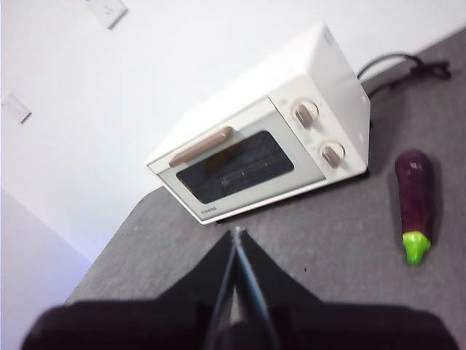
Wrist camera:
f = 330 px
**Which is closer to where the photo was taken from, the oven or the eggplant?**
The eggplant.

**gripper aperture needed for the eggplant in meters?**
About 0.040 m.

